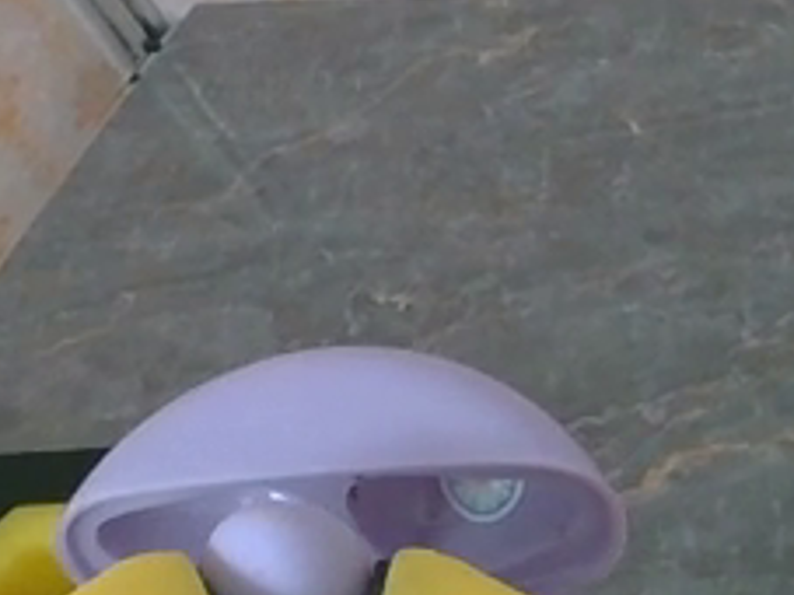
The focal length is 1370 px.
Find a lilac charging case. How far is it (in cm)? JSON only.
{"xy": [414, 446], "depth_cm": 10.9}
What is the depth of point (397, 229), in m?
0.68
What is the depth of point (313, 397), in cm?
11.4
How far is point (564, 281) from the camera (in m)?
0.60
